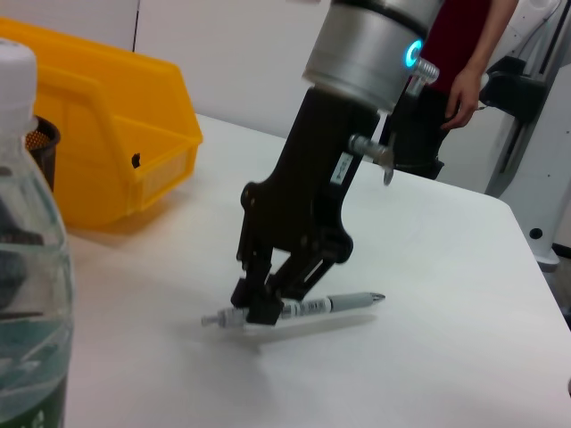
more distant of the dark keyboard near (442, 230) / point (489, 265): no dark keyboard visible
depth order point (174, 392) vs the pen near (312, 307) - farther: the pen near (312, 307)
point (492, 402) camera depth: 0.345m
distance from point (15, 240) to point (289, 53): 0.700m
